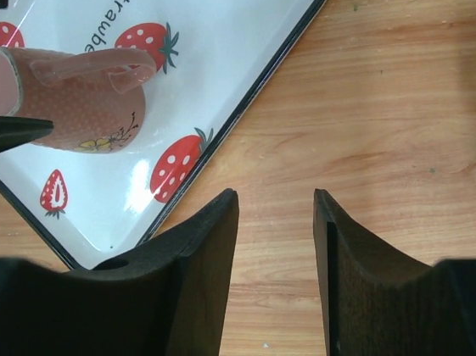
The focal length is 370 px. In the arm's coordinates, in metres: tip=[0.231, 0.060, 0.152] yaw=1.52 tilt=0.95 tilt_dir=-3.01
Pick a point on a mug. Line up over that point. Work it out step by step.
Mug: at (79, 91)
Spot straight below the gripper: (326, 185)
Gap right in the picture ≈ -0.166 m
Gap up in the picture ≈ 0.067 m
Picture right, in the arm's axes = (cos(yaw), sin(yaw)) = (cos(1.52), sin(1.52)) = (0.051, 0.999)
Picture up, in the arm's axes = (-sin(yaw), cos(yaw)) = (-0.999, 0.051)
Move = gap right × picture right + gap up × picture up = -0.166 × (0.051, 0.999) + 0.067 × (-0.999, 0.051) = (-0.075, -0.162) m
Target = tip + move = (0.231, 0.060) + (-0.075, -0.162) = (0.156, -0.102) m
Distance to move = √((-0.075)² + (-0.162)²) = 0.179 m
Already lined up (within 0.02 m)? 0.179 ≥ 0.02, so no
